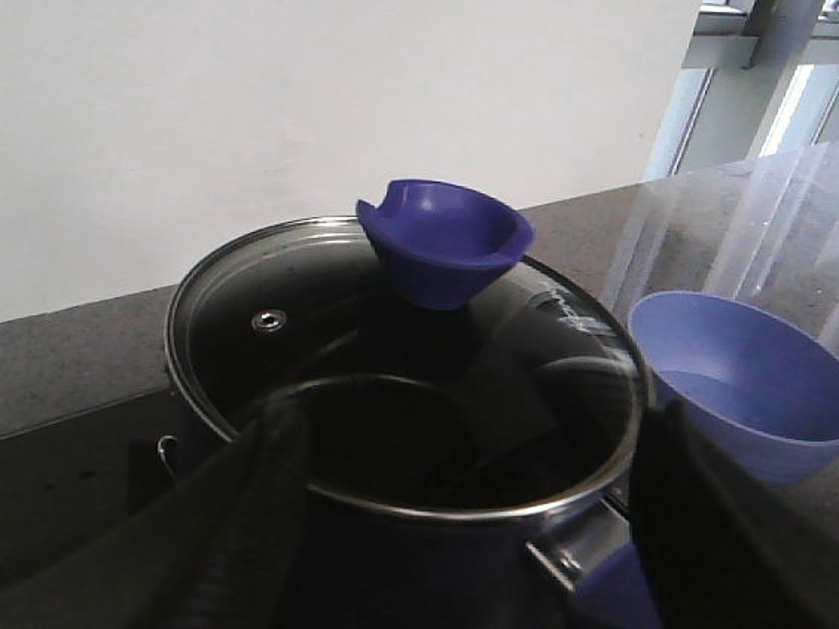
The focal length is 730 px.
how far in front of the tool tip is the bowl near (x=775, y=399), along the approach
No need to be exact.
33 cm.

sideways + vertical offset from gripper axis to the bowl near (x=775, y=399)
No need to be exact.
21 cm to the right and 20 cm down.

